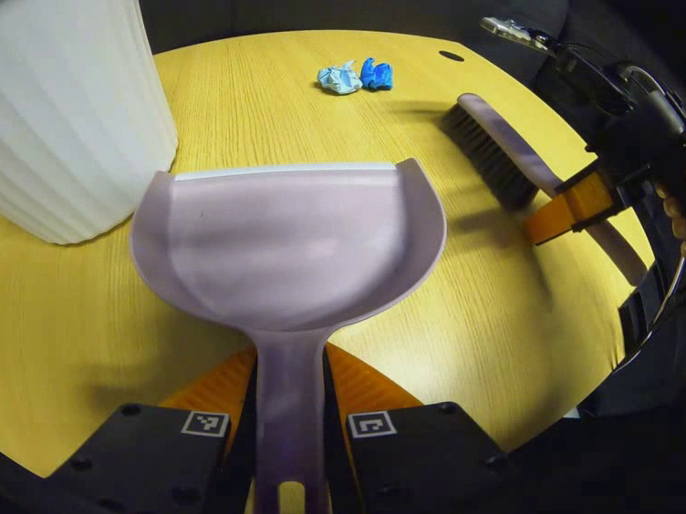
Which is nearer to the camera, would you say: the surface at x=223, y=73 or the surface at x=291, y=370? Answer in a sentence.
Comparing the surface at x=223, y=73 with the surface at x=291, y=370, the nearer to the camera is the surface at x=291, y=370.
Judge whether the surface at x=431, y=282 lies more than 410mm away from the camera. Answer yes or no.
No
What is the distance between the camera and the surface at x=363, y=149? Answer in a sentence.
The camera sees the surface at x=363, y=149 at a depth of 263mm.
What depth would a depth sensor at the camera report for the surface at x=168, y=136? Answer in a sentence.
Measured from the camera, the surface at x=168, y=136 is 199mm away.
Has the surface at x=110, y=397 got more than 50mm of space between it and the camera? Answer yes or no.
Yes
how far away is the surface at x=169, y=412 from the camera in this shot
Answer in a sentence.
The surface at x=169, y=412 is at a depth of 67mm.
The surface at x=291, y=370 is how far from the surface at x=168, y=136? Answer in a sentence.
From the surface at x=168, y=136 to the surface at x=291, y=370 it is 233mm.
how far is it the surface at x=363, y=149 to the surface at x=223, y=73
Answer in a sentence.
The estimated distance from the surface at x=223, y=73 to the surface at x=363, y=149 is 261mm.
